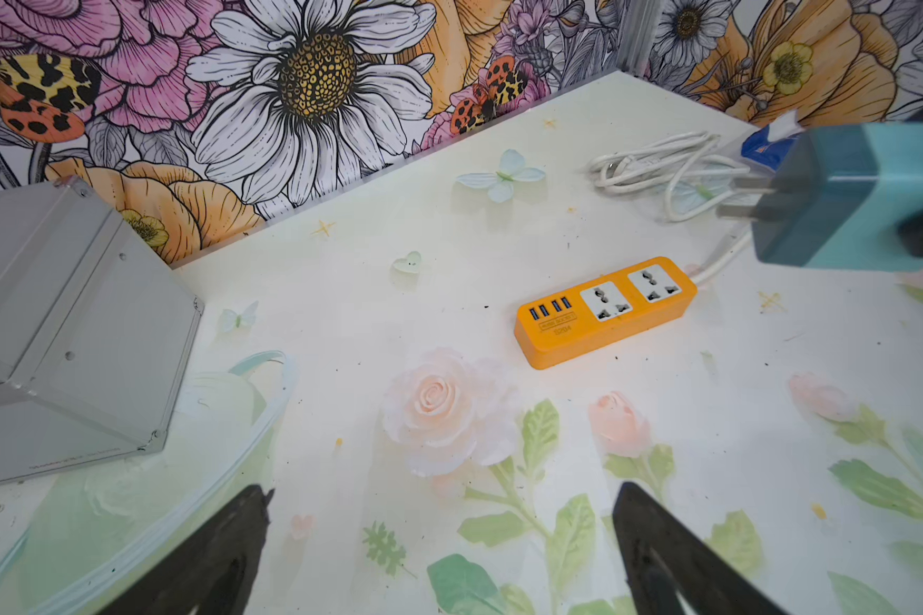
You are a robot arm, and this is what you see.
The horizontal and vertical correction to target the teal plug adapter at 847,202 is twelve centimetres to the right and seven centimetres up.
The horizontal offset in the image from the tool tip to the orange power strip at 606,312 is fourteen centimetres to the right.
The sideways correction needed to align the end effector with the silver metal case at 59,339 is twenty-six centimetres to the left.
